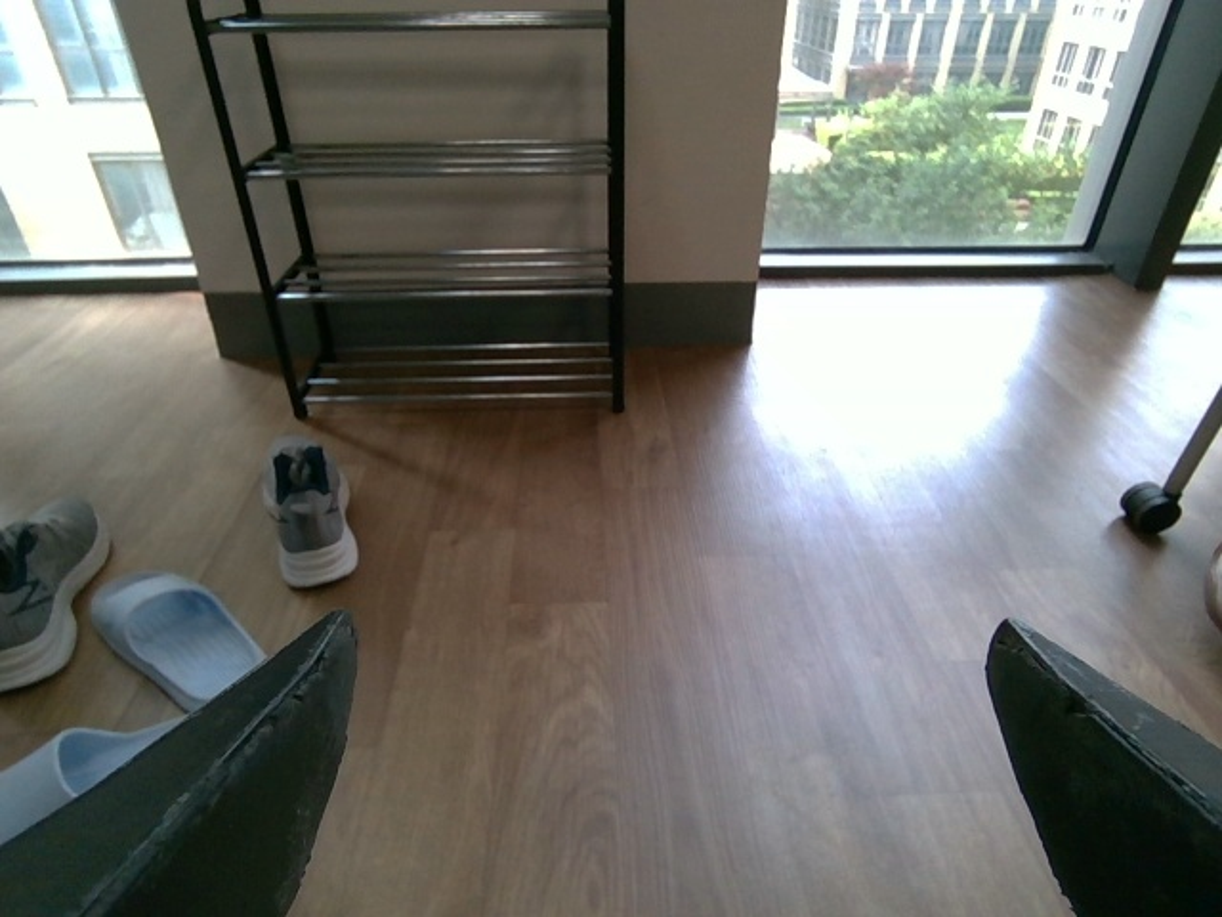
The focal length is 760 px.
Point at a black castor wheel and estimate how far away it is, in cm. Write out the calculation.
Pixel: (1152, 511)
Opposite edges: (1142, 484), (1160, 530)
Apparent size = √((1160 − 1142)² + (530 − 484)²) = 49 px
Real size ≈ 5.9 cm
Depth = focal length × real size ÷ apparent size = 760 × 5.9 ÷ 49 = 91.5 cm
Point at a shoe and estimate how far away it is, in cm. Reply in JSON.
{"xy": [52, 553], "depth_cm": 78.4}
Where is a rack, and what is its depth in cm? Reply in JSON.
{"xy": [325, 281], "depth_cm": 120.8}
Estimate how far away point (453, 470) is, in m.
1.026
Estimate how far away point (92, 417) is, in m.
1.130
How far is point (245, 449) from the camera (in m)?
1.067
